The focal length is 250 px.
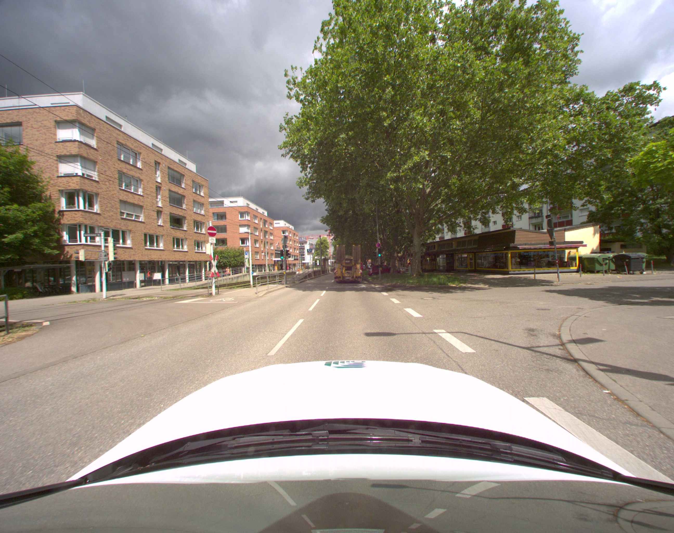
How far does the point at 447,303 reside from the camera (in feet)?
32.0

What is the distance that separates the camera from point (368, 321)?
6969 millimetres

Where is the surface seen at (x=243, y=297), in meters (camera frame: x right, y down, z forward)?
(-5.03, 1.65, 12.91)

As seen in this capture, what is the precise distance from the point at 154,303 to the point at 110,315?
282 centimetres

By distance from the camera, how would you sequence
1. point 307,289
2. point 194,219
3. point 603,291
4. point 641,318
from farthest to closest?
point 194,219, point 307,289, point 603,291, point 641,318

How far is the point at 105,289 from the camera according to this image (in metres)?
23.3

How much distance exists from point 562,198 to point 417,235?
9.59 m

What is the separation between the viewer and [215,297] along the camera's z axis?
13235 millimetres

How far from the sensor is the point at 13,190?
55.7 feet

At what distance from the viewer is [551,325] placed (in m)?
5.96

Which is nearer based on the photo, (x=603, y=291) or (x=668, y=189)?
(x=668, y=189)

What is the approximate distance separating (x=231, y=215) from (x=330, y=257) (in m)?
26.2

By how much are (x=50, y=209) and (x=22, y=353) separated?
21.5 m

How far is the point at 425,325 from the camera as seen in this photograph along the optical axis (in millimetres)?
6345

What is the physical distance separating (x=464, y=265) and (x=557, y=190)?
15.3 meters

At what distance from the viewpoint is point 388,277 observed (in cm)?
2633

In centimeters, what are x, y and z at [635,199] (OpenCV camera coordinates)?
(2547, -558, 2189)

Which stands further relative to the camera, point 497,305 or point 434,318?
point 497,305

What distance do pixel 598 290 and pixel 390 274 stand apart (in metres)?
17.6

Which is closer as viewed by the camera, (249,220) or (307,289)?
(307,289)

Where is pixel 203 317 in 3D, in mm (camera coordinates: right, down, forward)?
(-4338, 1635, 7906)

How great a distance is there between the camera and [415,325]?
6310 mm

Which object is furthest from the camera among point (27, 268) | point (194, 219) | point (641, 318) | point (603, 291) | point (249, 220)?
point (249, 220)
